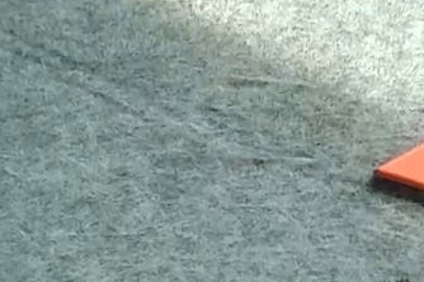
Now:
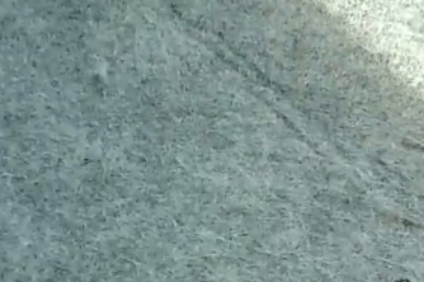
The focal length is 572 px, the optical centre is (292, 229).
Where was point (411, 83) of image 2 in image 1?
[221, 19]
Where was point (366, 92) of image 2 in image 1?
[176, 43]
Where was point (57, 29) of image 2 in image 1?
out of view
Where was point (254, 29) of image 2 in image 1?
[44, 15]
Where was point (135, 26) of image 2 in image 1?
out of view
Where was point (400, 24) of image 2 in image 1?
out of view
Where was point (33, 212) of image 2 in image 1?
out of view
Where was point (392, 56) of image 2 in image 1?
out of view
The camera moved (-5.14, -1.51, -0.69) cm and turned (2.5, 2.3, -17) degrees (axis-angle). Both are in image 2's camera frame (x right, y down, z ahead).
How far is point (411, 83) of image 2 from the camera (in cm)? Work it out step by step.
Same point in image 1: (221, 19)
Lens distortion: small
Without the rotation = (221, 19) rotated by (-2.5, -2.3, 17) degrees = (259, 31)
Parallax in x = 259 - 411 = -152 px
Pixels from centre = 259 - 292 = -33 px
Depth = (focal length · move right - pixels from centre · move ahead) / parallax = (572 · (-5.14) - (-33) · (-0.69)) / (-152) = (-2940.08 - 22.77) / (-152) = -2962.85 / (-152) = 19.5 cm
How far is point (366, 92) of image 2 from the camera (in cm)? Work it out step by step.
Same point in image 1: (176, 43)
Lens distortion: small
Without the rotation = (176, 43) rotated by (-2.5, -2.3, 17) degrees = (210, 40)
Parallax in x = 210 - 366 = -156 px
Pixels from centre = 210 - 292 = -82 px
Depth = (focal length · move right - pixels from centre · move ahead) / parallax = (572 · (-5.14) - (-82) · (-0.69)) / (-156) = (-2940.08 - 56.58) / (-156) = -2996.66 / (-156) = 19.2 cm
